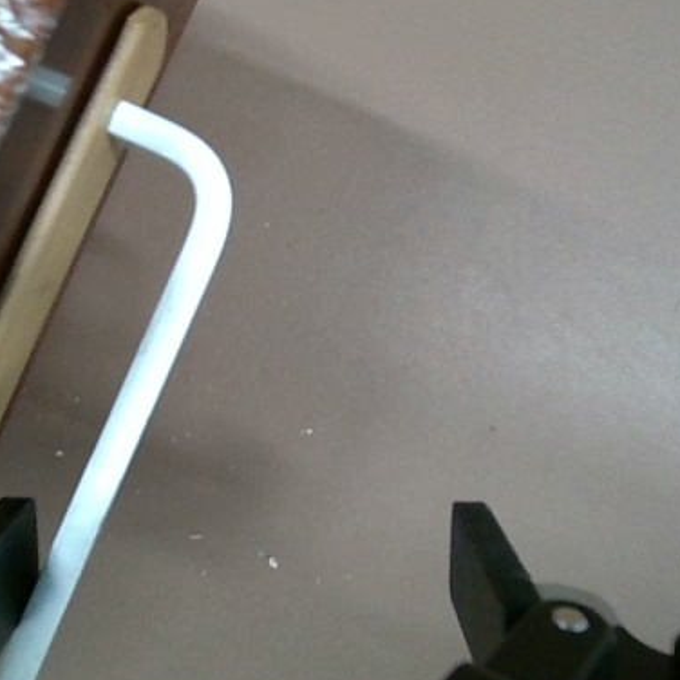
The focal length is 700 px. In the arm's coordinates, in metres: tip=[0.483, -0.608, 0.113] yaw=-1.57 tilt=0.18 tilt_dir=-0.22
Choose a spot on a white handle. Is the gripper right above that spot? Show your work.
White handle: pixel (149, 373)
Where the gripper would land: (254, 454)
Gap right in the image ≈ -0.017 m
Gap up in the image ≈ 0.041 m
Image right, in the arm's axes = (cos(yaw), sin(yaw)) = (cos(-1.57), sin(-1.57)) = (0.001, -1.000)
Image up, in the arm's axes = (-sin(yaw), cos(yaw)) = (1.000, 0.001)
Move = gap right × image right + gap up × image up = -0.017 × (0.001, -1.000) + 0.041 × (1.000, 0.001) = (0.041, 0.017) m
Goal = tip + move = (0.483, -0.608) + (0.041, 0.017) = (0.524, -0.591) m
Length of the move = √(0.041² + 0.017²) = 0.044 m
Lined up (within 0.02 m)? 0.044 ≥ 0.02, so no
